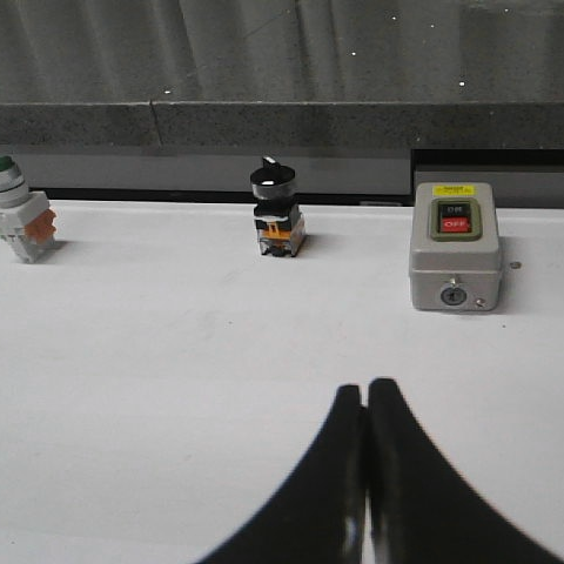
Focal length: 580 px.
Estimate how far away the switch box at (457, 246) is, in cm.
36.5
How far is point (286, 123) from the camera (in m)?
0.485
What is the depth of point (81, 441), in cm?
31.5
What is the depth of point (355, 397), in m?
0.104
